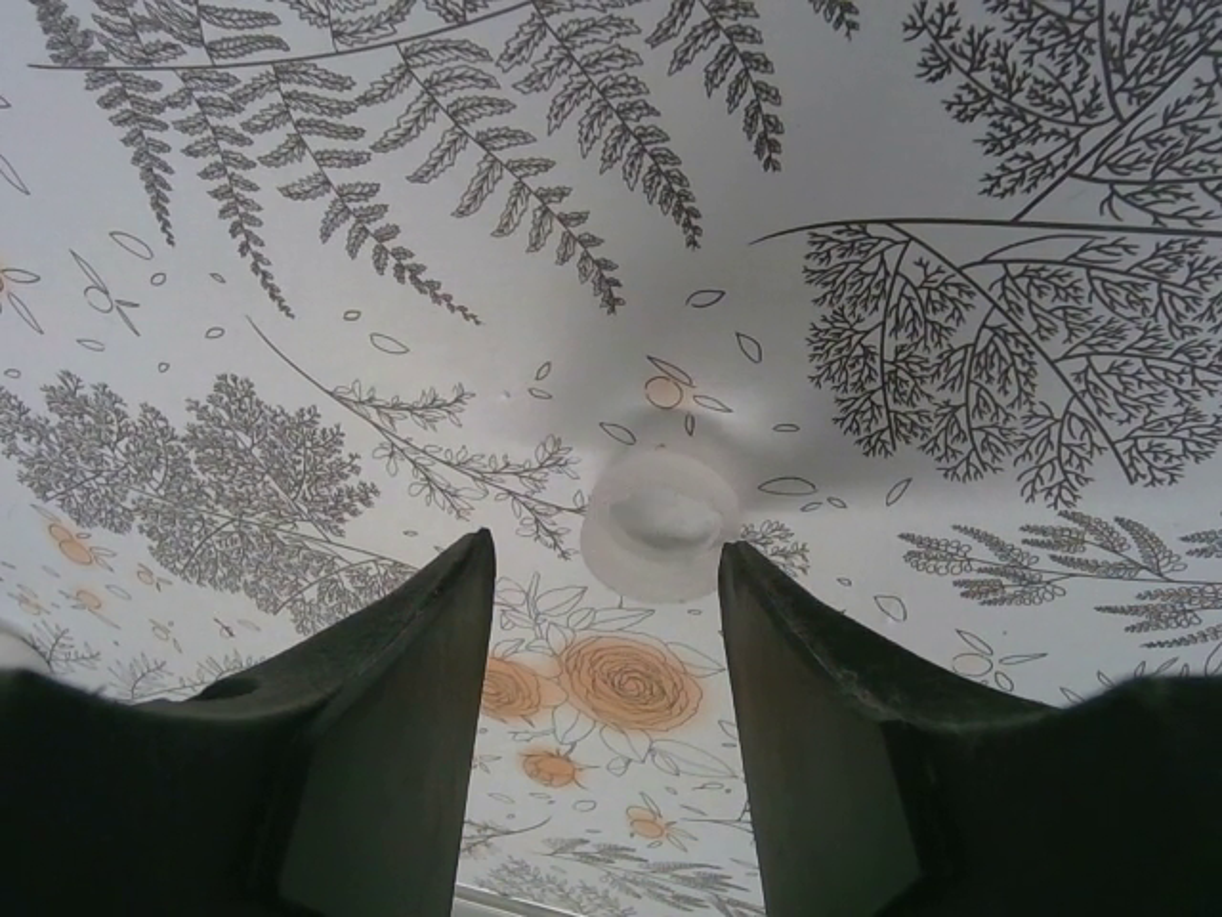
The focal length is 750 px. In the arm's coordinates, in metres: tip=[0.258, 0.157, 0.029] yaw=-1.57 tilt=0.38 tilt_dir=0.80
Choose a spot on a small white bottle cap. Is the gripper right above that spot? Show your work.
Small white bottle cap: pixel (659, 524)
Going straight down, the gripper lands at: (630, 495)
Gap right in the image ≈ 0.007 m
Gap up in the image ≈ -0.006 m
Image right, in the arm's axes = (cos(yaw), sin(yaw)) = (cos(-1.57), sin(-1.57)) = (0.001, -1.000)
Image up, in the arm's axes = (-sin(yaw), cos(yaw)) = (1.000, 0.001)
Move = gap right * image right + gap up * image up = 0.007 * (0.001, -1.000) + (-0.006) * (1.000, 0.001) = (-0.006, -0.007) m
Goal = tip + move = (0.258, 0.157) + (-0.006, -0.007) = (0.252, 0.150) m
Length of the move = sqrt((-0.006)^2 + (-0.007)^2) = 0.009 m
Lined up (within 0.02 m)? 0.009 < 0.02, so yes
